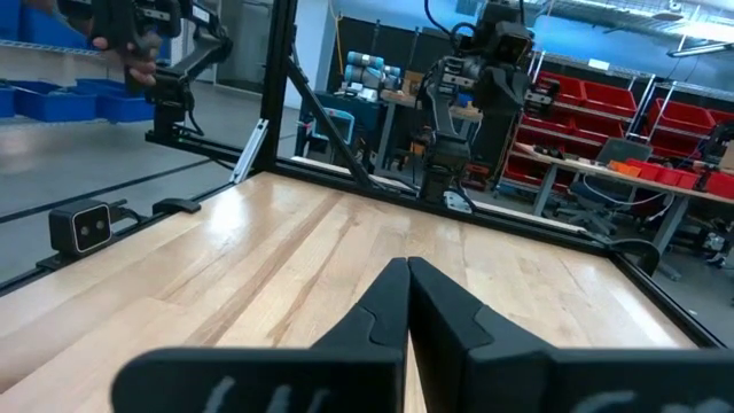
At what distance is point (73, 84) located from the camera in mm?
3578

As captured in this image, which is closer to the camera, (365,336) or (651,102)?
(365,336)

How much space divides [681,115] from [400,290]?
4.721 m

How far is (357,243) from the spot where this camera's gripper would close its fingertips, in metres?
0.449

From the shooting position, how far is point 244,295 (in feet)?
1.265

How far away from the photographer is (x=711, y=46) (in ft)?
13.351

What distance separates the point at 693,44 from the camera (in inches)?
161.86

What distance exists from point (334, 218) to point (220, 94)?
528.4 centimetres

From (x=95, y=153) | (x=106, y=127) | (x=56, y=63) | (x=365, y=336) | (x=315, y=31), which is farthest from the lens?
(x=315, y=31)

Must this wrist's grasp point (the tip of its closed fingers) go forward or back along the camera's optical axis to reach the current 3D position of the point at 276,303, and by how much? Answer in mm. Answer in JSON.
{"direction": "forward", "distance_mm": 275}

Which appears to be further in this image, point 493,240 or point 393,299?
point 493,240

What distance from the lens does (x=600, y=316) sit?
0.503 meters

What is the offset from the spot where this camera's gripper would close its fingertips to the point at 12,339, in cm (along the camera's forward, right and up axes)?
(17.0, -28.0, -7.9)

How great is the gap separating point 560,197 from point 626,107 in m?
1.051

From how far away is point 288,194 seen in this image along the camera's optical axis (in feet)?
2.281

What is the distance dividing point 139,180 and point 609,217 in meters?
4.290

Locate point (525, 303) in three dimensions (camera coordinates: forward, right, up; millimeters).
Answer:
(494, 210, -126)

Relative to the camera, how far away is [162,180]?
2.955 meters

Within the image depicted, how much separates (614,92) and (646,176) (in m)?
1.053

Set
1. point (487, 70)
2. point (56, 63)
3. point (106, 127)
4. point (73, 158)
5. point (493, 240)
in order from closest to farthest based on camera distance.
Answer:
point (487, 70), point (493, 240), point (73, 158), point (56, 63), point (106, 127)

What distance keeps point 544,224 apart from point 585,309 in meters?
0.303

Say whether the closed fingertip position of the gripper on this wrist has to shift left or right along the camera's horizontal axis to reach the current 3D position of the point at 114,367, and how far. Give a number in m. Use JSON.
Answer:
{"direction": "left", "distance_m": 0.199}

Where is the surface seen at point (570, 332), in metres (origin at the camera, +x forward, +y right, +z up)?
(0.450, 0.246, -0.150)

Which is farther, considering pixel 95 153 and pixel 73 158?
pixel 95 153

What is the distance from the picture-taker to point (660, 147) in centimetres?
367.0

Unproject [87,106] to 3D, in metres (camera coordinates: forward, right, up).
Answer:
(3.356, -2.565, 0.941)

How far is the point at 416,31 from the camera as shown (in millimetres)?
3662
